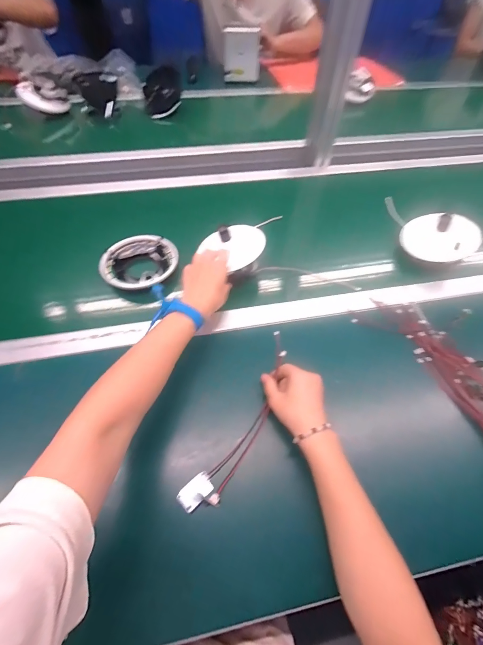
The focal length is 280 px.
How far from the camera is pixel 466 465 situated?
0.380 metres

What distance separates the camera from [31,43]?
1.252 metres

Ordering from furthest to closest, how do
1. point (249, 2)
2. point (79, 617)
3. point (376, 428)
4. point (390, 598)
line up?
point (249, 2), point (376, 428), point (390, 598), point (79, 617)

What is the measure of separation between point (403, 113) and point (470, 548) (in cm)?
202.9

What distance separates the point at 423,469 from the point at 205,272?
0.448m

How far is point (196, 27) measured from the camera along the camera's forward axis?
1944 millimetres

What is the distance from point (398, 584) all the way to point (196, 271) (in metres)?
0.436

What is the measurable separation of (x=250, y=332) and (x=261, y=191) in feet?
2.045

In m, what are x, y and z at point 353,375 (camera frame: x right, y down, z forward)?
(0.198, 0.096, 0.494)

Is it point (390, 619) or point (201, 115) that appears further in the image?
point (201, 115)

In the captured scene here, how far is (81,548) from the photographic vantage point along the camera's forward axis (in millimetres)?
205

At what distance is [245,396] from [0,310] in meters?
1.193

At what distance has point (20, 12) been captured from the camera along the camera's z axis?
1088 mm

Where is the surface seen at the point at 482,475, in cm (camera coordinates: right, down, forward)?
(32.2, 20.6, 36.3)

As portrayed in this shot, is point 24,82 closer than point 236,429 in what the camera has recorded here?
No

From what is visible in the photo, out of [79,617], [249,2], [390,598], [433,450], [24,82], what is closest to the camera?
[79,617]

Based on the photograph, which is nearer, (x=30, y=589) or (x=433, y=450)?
(x=30, y=589)

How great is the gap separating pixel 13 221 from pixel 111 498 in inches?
34.30

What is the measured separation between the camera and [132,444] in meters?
0.387

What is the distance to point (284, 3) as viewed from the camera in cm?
120.6

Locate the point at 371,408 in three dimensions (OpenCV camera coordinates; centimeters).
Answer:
(22.5, 15.1, 47.8)

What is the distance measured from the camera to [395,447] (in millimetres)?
447

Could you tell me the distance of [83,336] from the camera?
18.50 inches
